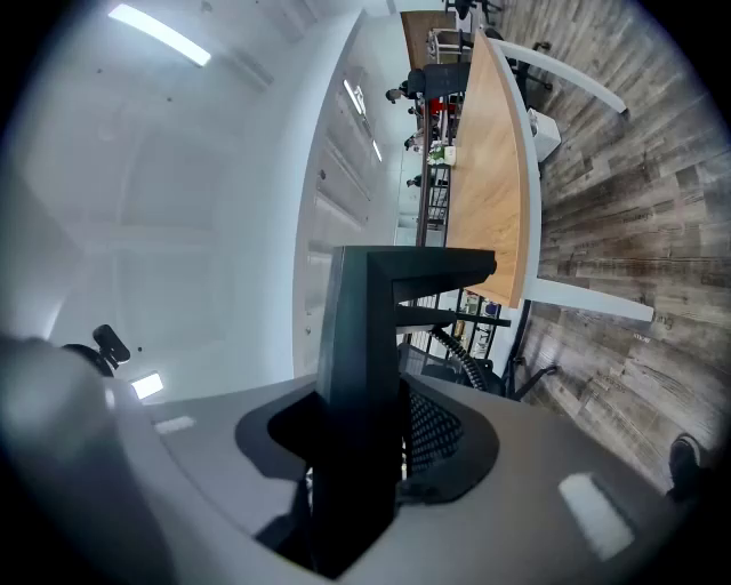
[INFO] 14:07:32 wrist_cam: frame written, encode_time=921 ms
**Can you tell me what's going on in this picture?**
It is a sideways fisheye view of a bright indoor workspace, with a dark mechanical device in front and a table and people beyond it.

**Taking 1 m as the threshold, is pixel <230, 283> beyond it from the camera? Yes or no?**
Yes.

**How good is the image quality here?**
The room is brightly lit, but the wide lens bends the scene, the corners are dark and the lower left is blurry.

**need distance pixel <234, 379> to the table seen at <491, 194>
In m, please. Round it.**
3.4

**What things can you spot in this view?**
A wooden-topped table, a black gripper-like device, a coiled black cord, a wood-look floor, ceiling lights and some people in the background.

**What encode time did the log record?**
921 ms

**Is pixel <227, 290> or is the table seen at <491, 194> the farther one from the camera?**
pixel <227, 290>

